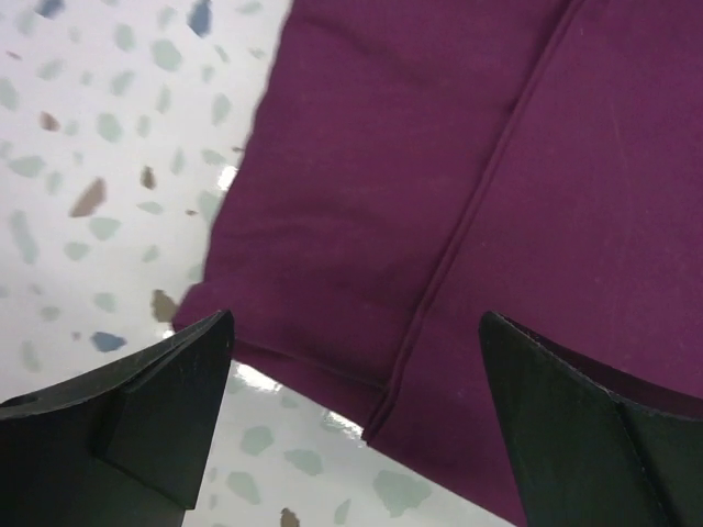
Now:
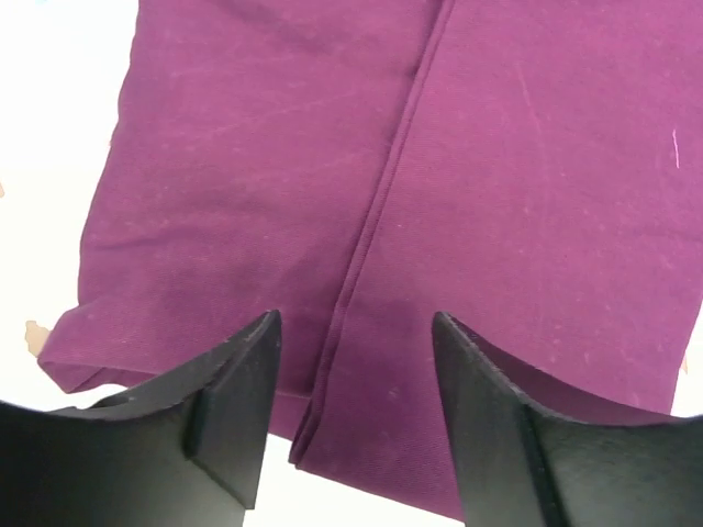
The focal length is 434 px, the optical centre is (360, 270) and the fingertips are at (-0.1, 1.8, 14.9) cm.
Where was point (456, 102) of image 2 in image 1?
[548, 137]
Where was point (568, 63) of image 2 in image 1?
[660, 108]
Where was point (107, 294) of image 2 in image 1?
[229, 275]
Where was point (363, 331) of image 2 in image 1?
[440, 334]
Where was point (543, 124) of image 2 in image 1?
[631, 163]
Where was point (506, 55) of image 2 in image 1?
[602, 97]
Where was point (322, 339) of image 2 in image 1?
[402, 337]
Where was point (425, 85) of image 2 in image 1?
[521, 120]
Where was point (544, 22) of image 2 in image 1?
[642, 70]
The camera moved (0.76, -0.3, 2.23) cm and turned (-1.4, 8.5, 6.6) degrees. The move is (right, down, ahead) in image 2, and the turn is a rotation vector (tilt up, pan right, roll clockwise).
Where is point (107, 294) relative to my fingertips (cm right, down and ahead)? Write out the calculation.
Match in image 1: (229, 275)
Lens distortion: small
With the camera's turn undone = (229, 275) rotated by (1.4, -8.5, -6.6) degrees = (156, 284)
Parallax in x = 156 - 107 = 49 px
Pixels from centre = 156 - 360 = -204 px
Depth = (focal length × move right - pixels from centre × move ahead) / parallax = (434 × 0.76 - (-204) × 2.23) / 49 = (329.84 - (-454.92)) / 49 = 784.76 / 49 = 16.0 cm
Right of the camera ≈ -9.5 cm
Down from the camera ≈ 0.9 cm
Offset = (right, down, depth) - fingertips = (-9.5, 0.9, 16.0) - (-0.1, 1.8, 14.9) = (-9.4, -0.9, 1.1) cm
Is that point where the fingertips would close? no
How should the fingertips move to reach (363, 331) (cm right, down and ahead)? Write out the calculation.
Match in image 1: (440, 334)
Lens distortion: small
With the camera's turn undone = (440, 334) rotated by (1.4, -8.5, -6.6) degrees = (381, 316)
Parallax in x = 381 - 363 = 18 px
Pixels from centre = 381 - 360 = 21 px
Depth = (focal length × move right - pixels from centre × move ahead) / parallax = (434 × 0.76 - 21 × 2.23) / 18 = (329.84 - 46.83) / 18 = 283.01 / 18 = 15.7 cm
Right of the camera = (x - centre x) × depth / focal length = (363 - 360) × 15.7 / 434 = 0.1 cm
Down from the camera = (y - centre y) × depth / focal length = (331 - 270) × 15.7 / 434 = 2.2 cm
Offset = (right, down, depth) - fingertips = (0.1, 2.2, 15.7) - (-0.1, 1.8, 14.9) = (0.2, 0.4, 0.8) cm
Is that point where the fingertips would close? yes
